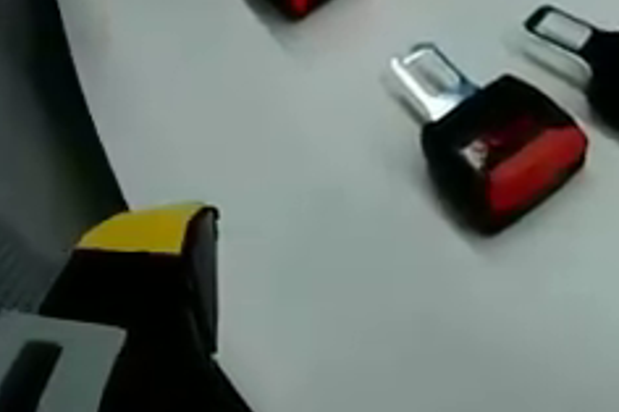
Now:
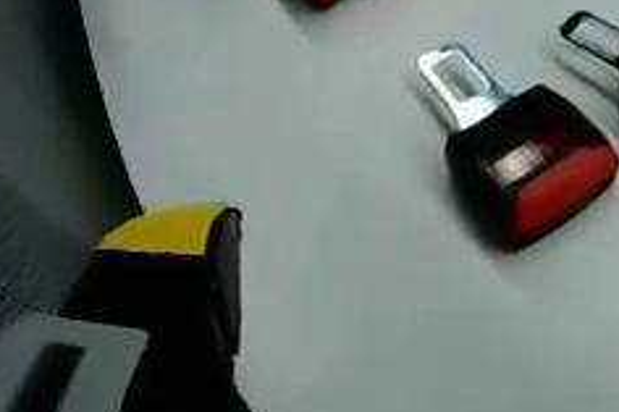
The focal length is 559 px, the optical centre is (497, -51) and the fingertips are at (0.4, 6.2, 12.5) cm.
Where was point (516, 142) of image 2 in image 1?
[488, 131]
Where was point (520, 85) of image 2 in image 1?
[488, 76]
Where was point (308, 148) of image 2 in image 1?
[287, 148]
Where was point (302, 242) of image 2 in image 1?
[283, 240]
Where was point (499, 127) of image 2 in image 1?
[470, 117]
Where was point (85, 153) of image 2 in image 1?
[68, 165]
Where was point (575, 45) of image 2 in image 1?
[541, 38]
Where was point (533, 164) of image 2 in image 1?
[505, 150]
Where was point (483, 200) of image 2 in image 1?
[459, 187]
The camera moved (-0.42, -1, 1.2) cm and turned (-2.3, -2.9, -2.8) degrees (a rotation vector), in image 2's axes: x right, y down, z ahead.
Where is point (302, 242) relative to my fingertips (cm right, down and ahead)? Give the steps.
Same point in image 1: (283, 240)
Lens distortion: significant, but it mostly cancels in the depth
With the camera's turn undone = (283, 240) rotated by (2.3, 2.9, 2.8) degrees = (306, 197)
Parallax in y = 197 − 242 = -45 px
Pixels from centre = 197 − (-51) = 248 px
Depth = (focal length × move down − pixels from centre × move ahead) ÷ parallax = (559 × (-1) − 248 × 1.2) ÷ (-45) = (-559 − 297.6) ÷ (-45) = -856.6 ÷ (-45) = 19.0 cm
Right of the camera ≈ -7.7 cm
Down from the camera ≈ 11.6 cm
Offset = (right, down, depth) − fingertips = (-7.7, 11.6, 19.0) − (0.4, 6.2, 12.5) = (-8.1, 5.4, 6.5) cm
Is that point where the fingertips would close? no
